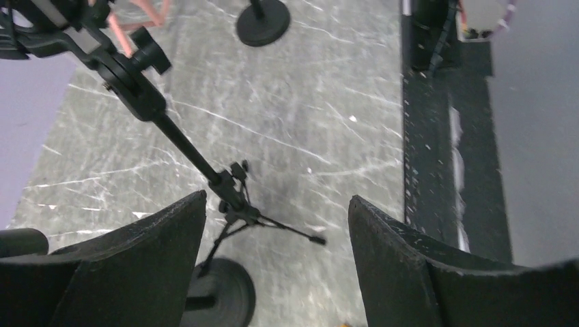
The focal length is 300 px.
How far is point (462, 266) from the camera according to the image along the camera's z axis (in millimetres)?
65

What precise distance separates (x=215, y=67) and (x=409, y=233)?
1.810ft

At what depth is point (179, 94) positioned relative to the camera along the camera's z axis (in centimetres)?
56.8

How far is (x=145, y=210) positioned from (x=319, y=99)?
0.347m

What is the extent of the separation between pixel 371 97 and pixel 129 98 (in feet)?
1.260

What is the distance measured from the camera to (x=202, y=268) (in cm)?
41.4

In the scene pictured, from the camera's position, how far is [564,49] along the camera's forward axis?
0.414 meters

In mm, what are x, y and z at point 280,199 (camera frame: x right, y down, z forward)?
(-12, 52, 444)

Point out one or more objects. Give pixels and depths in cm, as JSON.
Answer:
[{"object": "tripod", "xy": [236, 208], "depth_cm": 34.5}]

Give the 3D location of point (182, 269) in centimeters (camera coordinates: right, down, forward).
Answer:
(-4.2, 4.2, 11.7)

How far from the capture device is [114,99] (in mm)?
606

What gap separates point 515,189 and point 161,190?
0.522 meters

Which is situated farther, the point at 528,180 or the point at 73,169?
the point at 73,169

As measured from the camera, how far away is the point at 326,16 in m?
0.550

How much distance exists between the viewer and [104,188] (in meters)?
0.531

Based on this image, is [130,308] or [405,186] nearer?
[130,308]

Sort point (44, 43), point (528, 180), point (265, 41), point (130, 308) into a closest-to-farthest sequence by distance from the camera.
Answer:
point (130, 308), point (44, 43), point (528, 180), point (265, 41)

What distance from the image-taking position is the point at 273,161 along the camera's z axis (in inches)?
18.51
